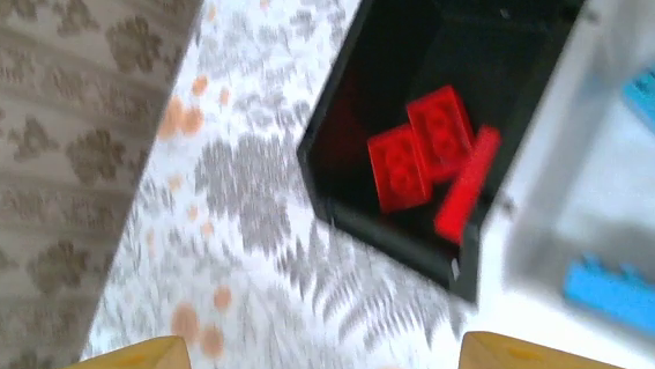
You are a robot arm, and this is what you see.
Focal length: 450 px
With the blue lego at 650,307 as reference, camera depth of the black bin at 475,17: farther.
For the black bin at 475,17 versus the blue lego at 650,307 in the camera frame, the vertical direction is up.
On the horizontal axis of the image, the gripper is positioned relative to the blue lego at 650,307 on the left.
